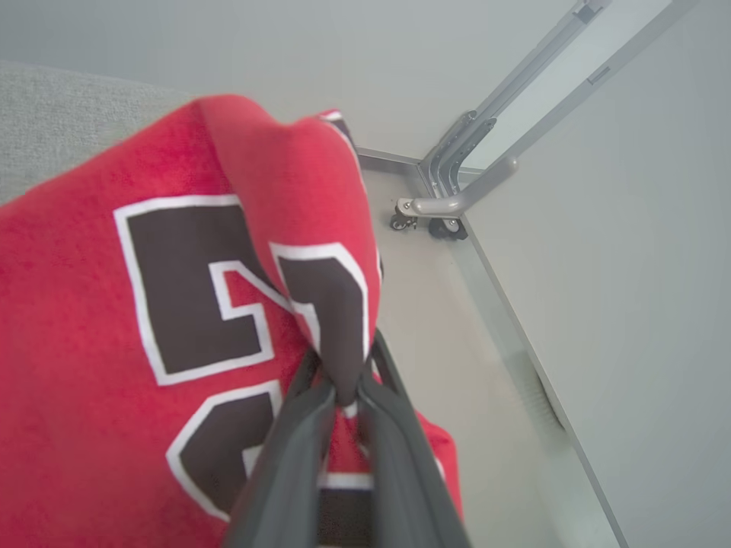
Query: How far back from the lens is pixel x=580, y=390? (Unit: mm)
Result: 757 mm.
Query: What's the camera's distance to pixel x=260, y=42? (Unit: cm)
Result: 57.1 cm.
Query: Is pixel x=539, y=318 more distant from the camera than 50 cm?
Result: Yes.
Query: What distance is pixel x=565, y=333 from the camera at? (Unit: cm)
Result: 76.9 cm.
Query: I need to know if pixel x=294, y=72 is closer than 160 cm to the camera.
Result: Yes.
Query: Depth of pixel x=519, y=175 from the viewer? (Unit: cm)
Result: 80.5 cm.
